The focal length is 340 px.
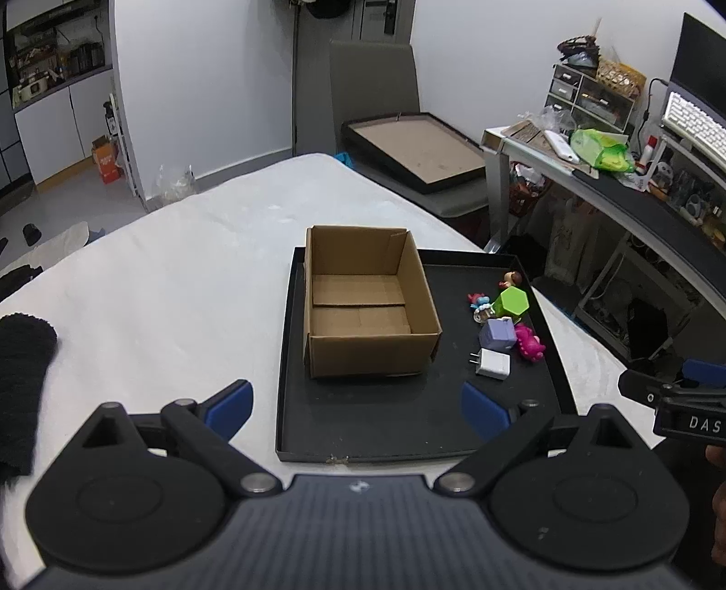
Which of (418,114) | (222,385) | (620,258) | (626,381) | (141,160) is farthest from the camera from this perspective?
(141,160)

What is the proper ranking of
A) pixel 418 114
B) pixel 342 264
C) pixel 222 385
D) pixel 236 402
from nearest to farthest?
pixel 236 402 < pixel 222 385 < pixel 342 264 < pixel 418 114

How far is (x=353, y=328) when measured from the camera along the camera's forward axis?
1.566 ft

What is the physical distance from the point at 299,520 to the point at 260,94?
1.871 meters

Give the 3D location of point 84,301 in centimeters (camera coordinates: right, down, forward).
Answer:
(-51.6, 0.9, 47.2)

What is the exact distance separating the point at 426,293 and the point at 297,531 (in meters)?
0.394

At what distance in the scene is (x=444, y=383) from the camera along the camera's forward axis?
0.438 meters

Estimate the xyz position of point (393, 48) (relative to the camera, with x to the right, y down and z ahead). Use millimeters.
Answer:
(109, -842, 927)

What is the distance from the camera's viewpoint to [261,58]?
4.400 feet

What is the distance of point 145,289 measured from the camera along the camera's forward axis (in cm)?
50.8

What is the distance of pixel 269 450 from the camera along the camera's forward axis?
35.2 cm

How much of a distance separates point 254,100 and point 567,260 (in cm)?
159.1

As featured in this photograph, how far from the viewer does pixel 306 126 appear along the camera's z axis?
168.0 cm

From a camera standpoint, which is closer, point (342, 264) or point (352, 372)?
point (352, 372)

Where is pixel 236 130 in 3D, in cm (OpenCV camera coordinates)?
(-65.0, -85.7, 152.4)

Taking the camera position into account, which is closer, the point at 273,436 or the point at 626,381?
the point at 626,381

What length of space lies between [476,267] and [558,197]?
18.09 inches

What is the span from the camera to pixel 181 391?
39.0cm

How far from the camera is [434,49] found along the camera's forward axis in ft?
3.067

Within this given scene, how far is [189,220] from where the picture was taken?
652 mm

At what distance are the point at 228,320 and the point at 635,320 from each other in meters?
1.012

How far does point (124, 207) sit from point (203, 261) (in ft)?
4.613

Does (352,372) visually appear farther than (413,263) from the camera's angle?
No
